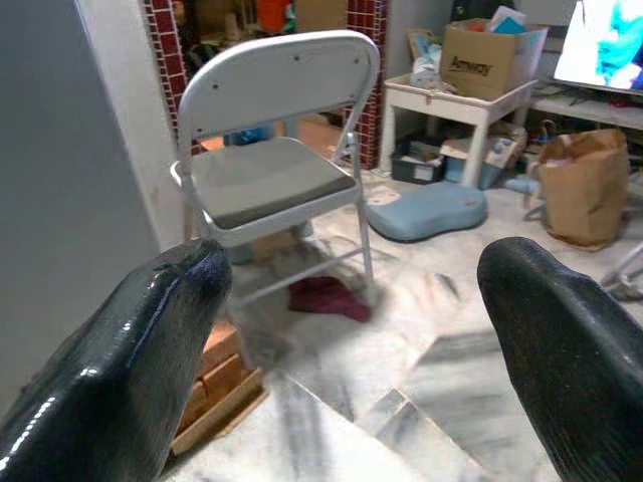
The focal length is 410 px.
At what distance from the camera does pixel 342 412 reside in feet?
3.013

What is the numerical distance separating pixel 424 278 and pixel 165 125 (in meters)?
0.889

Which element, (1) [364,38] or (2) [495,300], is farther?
(1) [364,38]

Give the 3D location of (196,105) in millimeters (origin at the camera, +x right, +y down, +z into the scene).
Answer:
(-211, -221, 684)

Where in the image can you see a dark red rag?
[327,299]

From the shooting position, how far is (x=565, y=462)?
0.235 feet

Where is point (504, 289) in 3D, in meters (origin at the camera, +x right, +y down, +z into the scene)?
(0.040, 0.012, 0.089)

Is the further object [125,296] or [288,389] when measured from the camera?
[288,389]

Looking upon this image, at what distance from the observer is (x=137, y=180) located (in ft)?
2.239

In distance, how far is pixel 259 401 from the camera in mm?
942

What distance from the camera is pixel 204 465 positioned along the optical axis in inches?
32.58

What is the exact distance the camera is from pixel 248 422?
2.954ft

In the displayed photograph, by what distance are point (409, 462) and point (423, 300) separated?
0.482m

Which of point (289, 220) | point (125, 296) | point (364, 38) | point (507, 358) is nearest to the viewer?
point (125, 296)

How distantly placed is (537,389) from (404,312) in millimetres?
1123

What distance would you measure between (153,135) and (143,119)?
4.8cm

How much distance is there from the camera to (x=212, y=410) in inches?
33.88

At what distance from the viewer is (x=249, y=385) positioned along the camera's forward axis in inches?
36.55
